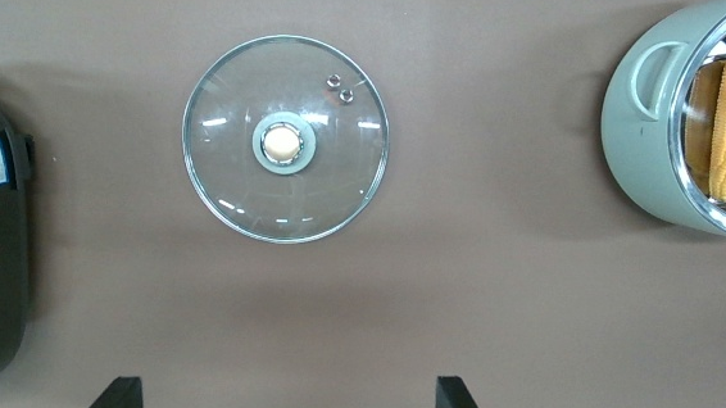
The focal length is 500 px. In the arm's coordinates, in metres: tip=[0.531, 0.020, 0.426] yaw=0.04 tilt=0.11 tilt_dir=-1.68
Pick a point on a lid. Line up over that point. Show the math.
Lid: pixel (285, 136)
Where the gripper would land: (319, 181)
Gap right in the picture ≈ -0.034 m
Gap up in the picture ≈ 0.056 m
Picture right, in the arm's axes = (cos(yaw), sin(yaw)) = (cos(0.04), sin(0.04)) = (0.999, 0.040)
Picture up, in the arm's axes = (-sin(yaw), cos(yaw)) = (-0.040, 0.999)
Move = gap right × picture right + gap up × picture up = -0.034 × (0.999, 0.040) + 0.056 × (-0.040, 0.999) = (-0.036, 0.055) m
Target = tip + move = (0.531, 0.020) + (-0.036, 0.055) = (0.495, 0.075) m
Length of the move = √((-0.036)² + 0.055²) = 0.066 m
Lined up before moving (within 0.02 m)? 0.066 ≥ 0.02, so no
